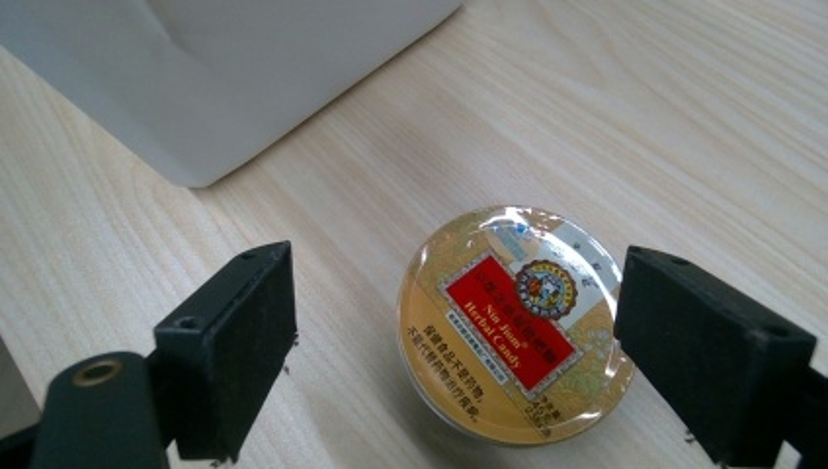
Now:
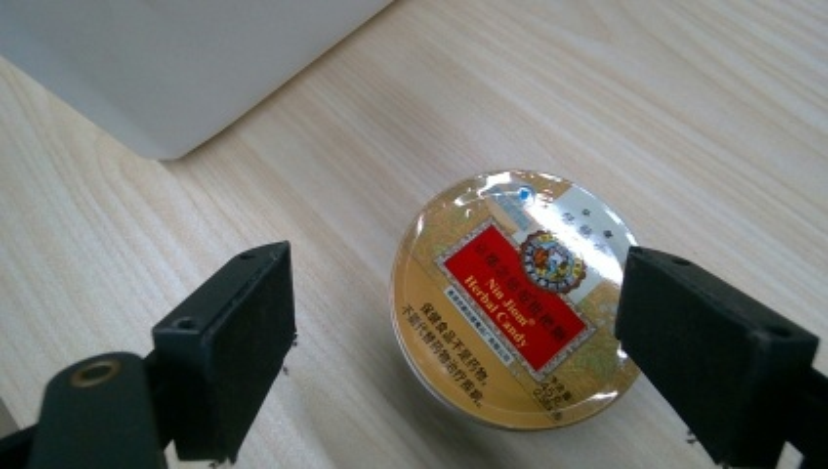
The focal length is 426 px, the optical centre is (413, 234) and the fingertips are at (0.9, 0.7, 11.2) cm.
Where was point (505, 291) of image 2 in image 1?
[501, 316]
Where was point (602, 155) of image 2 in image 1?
[595, 192]
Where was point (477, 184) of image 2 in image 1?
[478, 217]
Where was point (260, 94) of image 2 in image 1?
[283, 130]
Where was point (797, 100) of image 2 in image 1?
[777, 145]
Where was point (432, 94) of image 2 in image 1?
[440, 133]
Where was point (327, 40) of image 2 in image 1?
[344, 81]
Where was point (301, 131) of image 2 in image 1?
[319, 164]
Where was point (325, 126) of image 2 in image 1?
[340, 159]
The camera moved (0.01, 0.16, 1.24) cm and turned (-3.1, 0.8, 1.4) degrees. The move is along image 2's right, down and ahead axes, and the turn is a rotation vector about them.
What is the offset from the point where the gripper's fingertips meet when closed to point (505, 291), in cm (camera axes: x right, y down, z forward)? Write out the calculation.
Same point in image 1: (501, 316)
Lens distortion: small, but the parallax is too slight for a reliable depth
Depth by eye ≈ 10.7 cm
Right of the camera = (x − centre x) × depth ÷ focal length = (505 − 413) × 10.7 ÷ 426 = 2.3 cm
Down from the camera = (y − centre y) × depth ÷ focal length = (291 − 234) × 10.7 ÷ 426 = 1.4 cm
From the fingertips = (right, down, depth) − fingertips = (2.3, 1.4, 10.7) − (0.9, 0.7, 11.2) = (1.4, 0.7, -0.5) cm
Would closing now pinch that exact spot? yes
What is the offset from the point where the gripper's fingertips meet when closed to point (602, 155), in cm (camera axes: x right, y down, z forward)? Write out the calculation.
Same point in image 1: (595, 192)
Lens distortion: small
With the camera's turn undone = (595, 192) rotated by (3.1, -0.8, -1.4) degrees = (588, 165)
Disparity in x = 588 − 602 = -14 px
Pixels from centre = 588 − 413 = 175 px
Depth = (focal length × move right − pixels from centre × move ahead) ÷ disparity = (426 × 0.01 − 175 × 1.24) ÷ (-14) = (4.26 − 217) ÷ (-14) = -212.74 ÷ (-14) = 15.2 cm
Right of the camera = (x − centre x) × depth ÷ focal length = (602 − 413) × 15.2 ÷ 426 = 6.7 cm
Down from the camera = (y − centre y) × depth ÷ focal length = (155 − 234) × 15.2 ÷ 426 = -2.8 cm
From the fingertips = (right, down, depth) − fingertips = (6.7, -2.8, 15.2) − (0.9, 0.7, 11.2) = (5.8, -3.5, 4.0) cm
Would closing now pinch that exact spot? no
